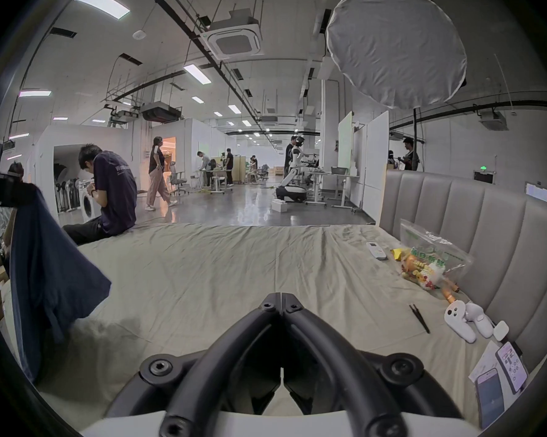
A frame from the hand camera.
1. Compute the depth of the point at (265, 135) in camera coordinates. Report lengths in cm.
647.3
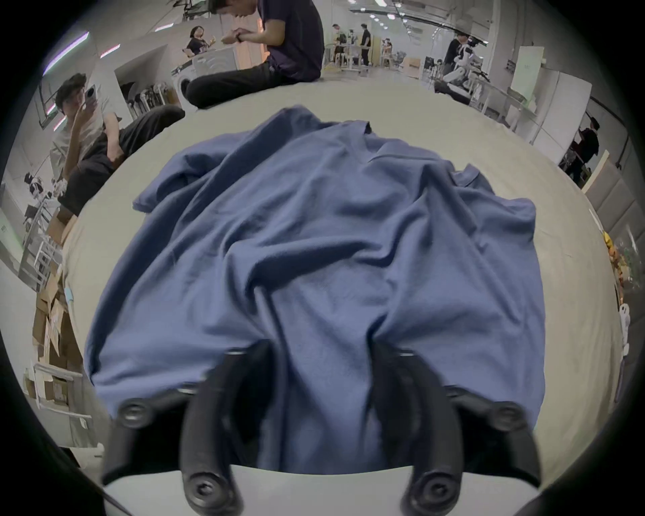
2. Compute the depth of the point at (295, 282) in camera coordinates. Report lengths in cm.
16.7
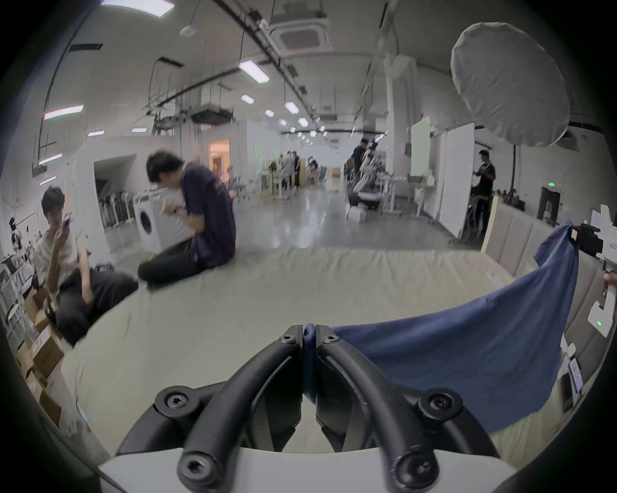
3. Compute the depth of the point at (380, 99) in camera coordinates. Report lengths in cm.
490.8
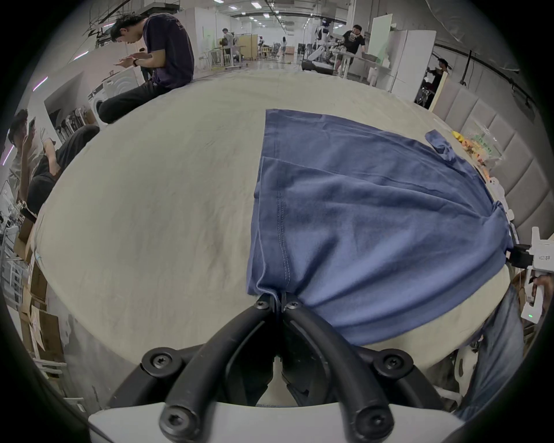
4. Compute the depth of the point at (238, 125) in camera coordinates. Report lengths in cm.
23.0
